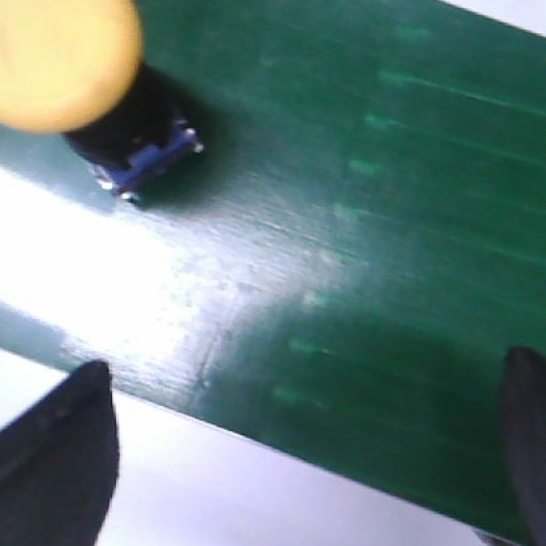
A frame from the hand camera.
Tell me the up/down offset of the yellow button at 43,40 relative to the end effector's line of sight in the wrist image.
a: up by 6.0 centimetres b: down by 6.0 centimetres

a

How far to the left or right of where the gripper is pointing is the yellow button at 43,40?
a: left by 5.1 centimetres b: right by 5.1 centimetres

a

